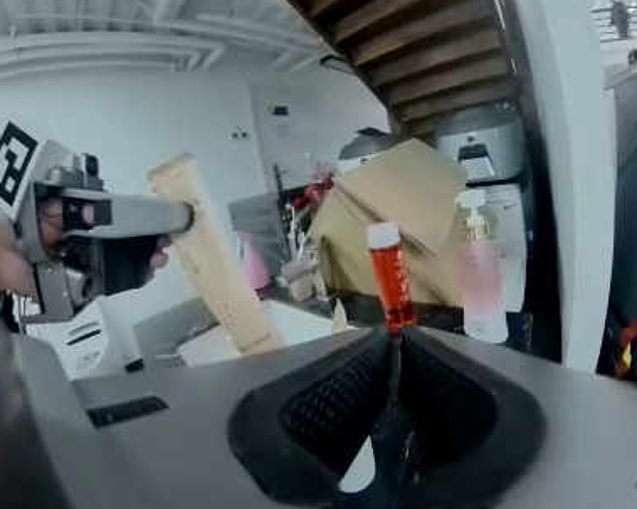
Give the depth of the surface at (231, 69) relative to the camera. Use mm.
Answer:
Maybe 2372 mm.
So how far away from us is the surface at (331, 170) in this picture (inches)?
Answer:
The camera is 51.6 in from the surface at (331, 170).
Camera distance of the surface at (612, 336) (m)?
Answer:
Its depth is about 0.473 m.
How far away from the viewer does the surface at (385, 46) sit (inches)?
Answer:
The camera is 58.5 in from the surface at (385, 46).
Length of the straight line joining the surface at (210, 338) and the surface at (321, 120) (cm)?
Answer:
approx 322.3 cm
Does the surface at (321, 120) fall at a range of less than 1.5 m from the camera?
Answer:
no
